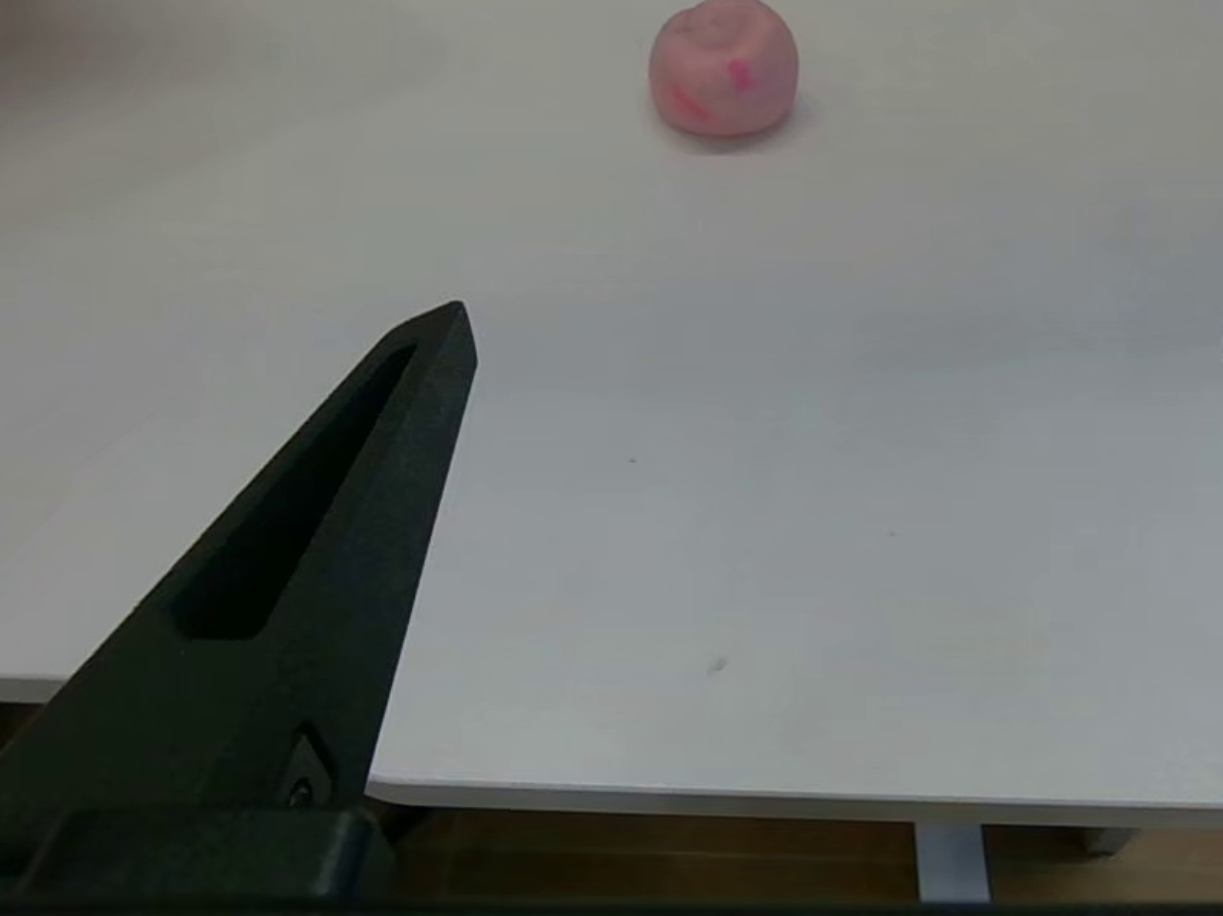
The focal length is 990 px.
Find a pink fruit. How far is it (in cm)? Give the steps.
Position in the image: (725, 48)
Endpoints: (650, 66), (797, 66)
Apparent span = 797 − 650 = 147 px
Actual span ≈ 5.9 cm
Depth = focal length × actual span ÷ apparent span = 990 × 5.9 ÷ 147 = 39.7 cm
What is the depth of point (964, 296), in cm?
34.0
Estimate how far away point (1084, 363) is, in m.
0.32
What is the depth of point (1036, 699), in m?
0.24
